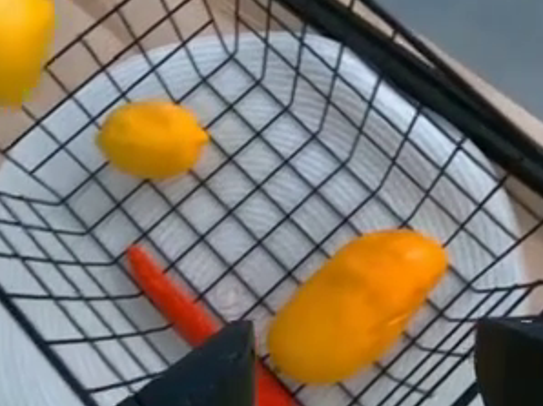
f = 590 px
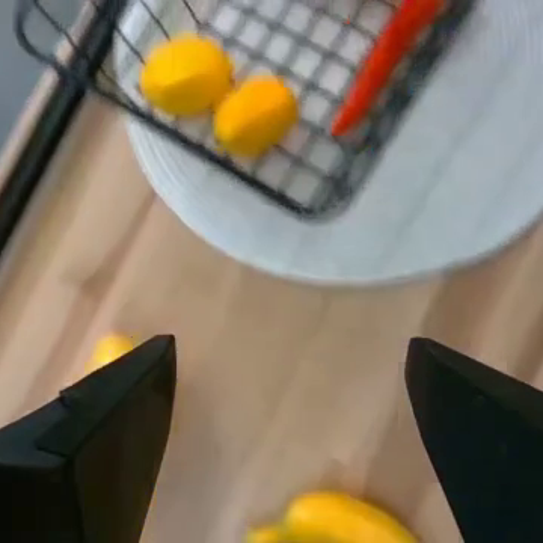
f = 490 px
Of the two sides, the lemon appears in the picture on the left.
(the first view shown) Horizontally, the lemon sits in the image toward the left.
